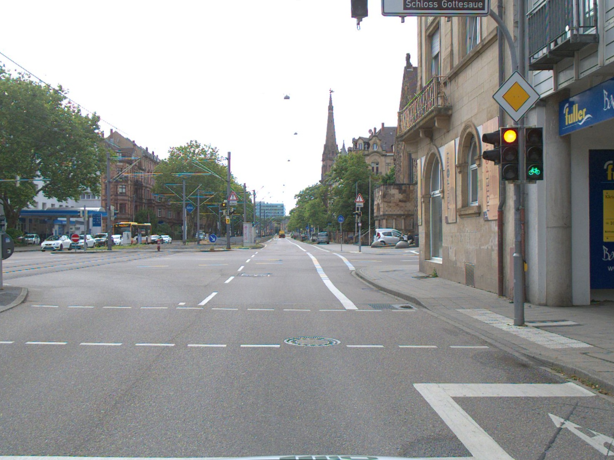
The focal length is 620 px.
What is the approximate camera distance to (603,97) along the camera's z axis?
10.6 m

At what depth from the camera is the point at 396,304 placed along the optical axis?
1330 centimetres

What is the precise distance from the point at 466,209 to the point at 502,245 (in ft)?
8.99

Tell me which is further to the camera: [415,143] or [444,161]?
[415,143]

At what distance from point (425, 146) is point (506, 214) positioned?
7.95m

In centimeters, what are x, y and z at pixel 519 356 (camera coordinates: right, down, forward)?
(254, 145, 749)

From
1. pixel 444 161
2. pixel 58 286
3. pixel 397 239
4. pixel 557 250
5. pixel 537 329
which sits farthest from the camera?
pixel 397 239

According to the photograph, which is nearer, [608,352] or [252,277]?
[608,352]

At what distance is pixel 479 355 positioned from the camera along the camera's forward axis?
7.67 meters

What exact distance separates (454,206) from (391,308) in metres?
6.03

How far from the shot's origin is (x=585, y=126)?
1127 cm

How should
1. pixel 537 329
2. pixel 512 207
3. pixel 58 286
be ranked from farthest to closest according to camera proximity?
pixel 58 286
pixel 512 207
pixel 537 329

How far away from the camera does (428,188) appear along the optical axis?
21184 millimetres

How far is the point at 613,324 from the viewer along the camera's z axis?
9.83m

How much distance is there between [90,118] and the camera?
7796cm

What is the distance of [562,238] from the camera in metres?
12.2

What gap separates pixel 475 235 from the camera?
1577cm

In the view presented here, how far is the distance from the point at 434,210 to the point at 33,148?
201 feet

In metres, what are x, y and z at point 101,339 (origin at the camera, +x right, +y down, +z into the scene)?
(-2.80, 1.43, 8.41)

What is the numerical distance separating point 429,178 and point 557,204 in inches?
354

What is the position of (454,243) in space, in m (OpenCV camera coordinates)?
(4.19, 0.35, 17.66)

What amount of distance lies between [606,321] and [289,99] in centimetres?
2898

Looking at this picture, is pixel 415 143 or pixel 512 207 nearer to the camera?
pixel 512 207
